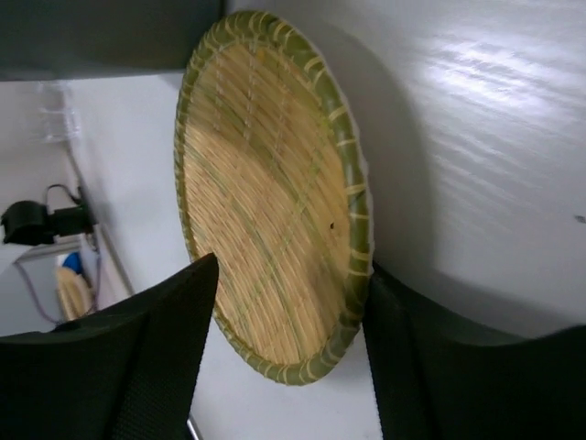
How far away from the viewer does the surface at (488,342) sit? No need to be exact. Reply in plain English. Along the camera's viewing axis, the surface at (488,342) is 6 cm out.
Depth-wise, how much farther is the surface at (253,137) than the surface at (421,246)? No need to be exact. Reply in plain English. The front-to-back separation from the surface at (421,246) back to the surface at (253,137) is 5 cm.
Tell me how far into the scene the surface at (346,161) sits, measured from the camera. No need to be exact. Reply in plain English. In this image, the depth of the surface at (346,161) is roughly 11 cm.
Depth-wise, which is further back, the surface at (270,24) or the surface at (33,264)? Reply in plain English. Measured from the camera, the farther of the surface at (270,24) and the surface at (33,264) is the surface at (33,264).
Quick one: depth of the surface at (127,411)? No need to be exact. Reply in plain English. The surface at (127,411) lies at roughly 8 cm from the camera.
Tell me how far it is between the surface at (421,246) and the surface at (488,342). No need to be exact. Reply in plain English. Measured point to point, the surface at (421,246) and the surface at (488,342) are 6 cm apart.
